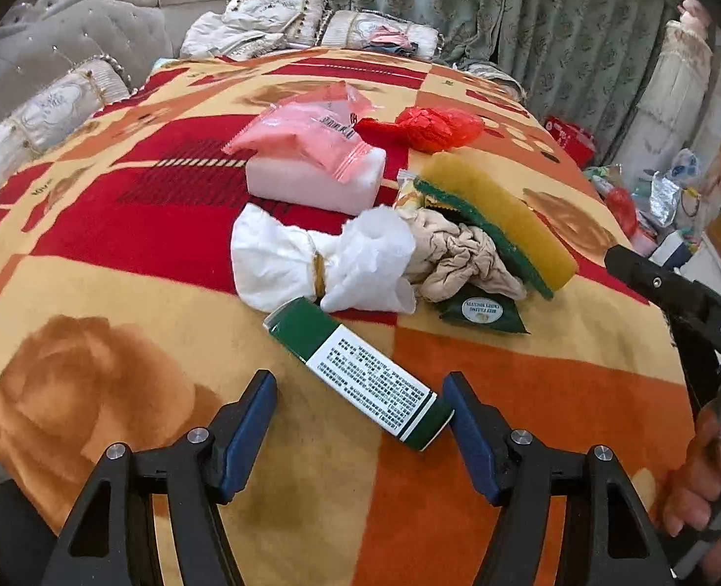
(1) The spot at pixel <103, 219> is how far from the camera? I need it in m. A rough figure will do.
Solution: 0.17 metres
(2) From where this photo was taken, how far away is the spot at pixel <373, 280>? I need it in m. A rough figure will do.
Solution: 0.12 metres
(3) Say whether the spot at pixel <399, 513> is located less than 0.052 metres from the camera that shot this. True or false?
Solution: false
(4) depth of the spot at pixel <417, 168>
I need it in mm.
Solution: 256 millimetres
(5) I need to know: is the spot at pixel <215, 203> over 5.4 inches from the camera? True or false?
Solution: true
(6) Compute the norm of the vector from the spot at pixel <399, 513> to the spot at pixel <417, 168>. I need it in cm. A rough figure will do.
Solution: 26 centimetres
